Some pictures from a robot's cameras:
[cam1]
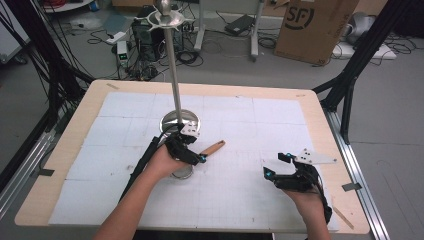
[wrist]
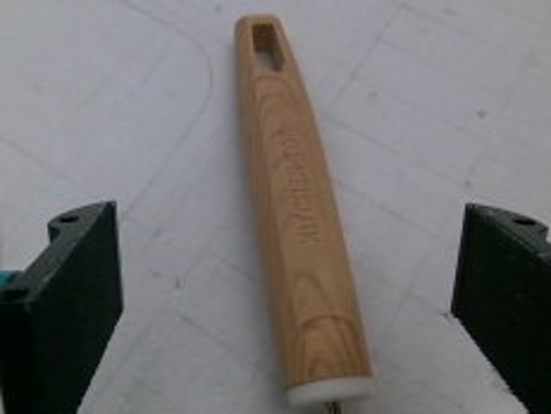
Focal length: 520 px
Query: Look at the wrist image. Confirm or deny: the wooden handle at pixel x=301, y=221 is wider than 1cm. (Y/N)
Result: Y.
